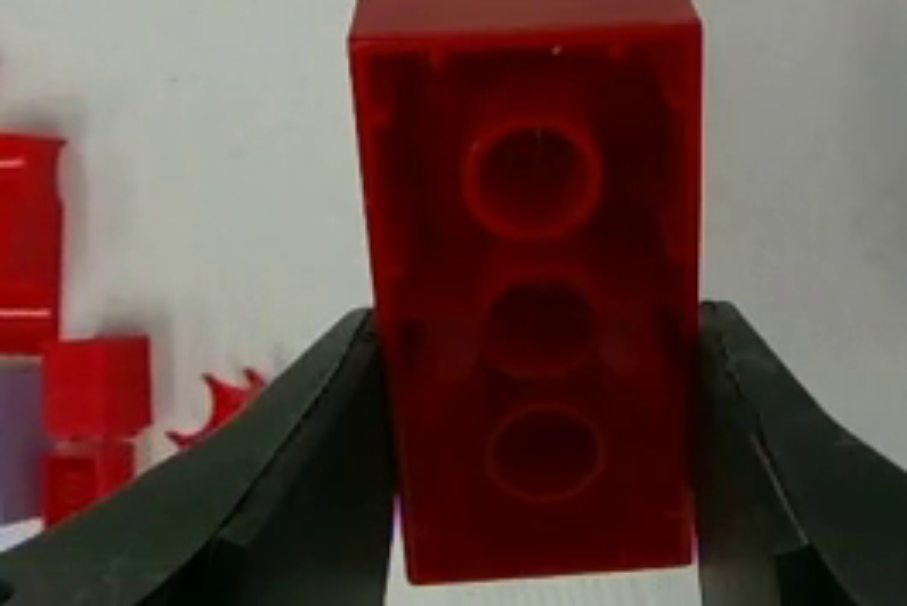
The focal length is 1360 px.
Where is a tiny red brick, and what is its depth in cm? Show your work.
Location: (97, 378)
Endpoints: (94, 338), (101, 441)
Size in pixels = sqrt((101 - 94)^2 + (441 - 338)^2) = 103 px
Physical size: about 2.1 cm
Distance from the camera = focal length * physical size / size in pixels = 1360 * 2.1 / 103 = 27.7 cm
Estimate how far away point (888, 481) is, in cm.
9.5
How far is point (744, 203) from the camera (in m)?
0.25
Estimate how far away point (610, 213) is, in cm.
12.7
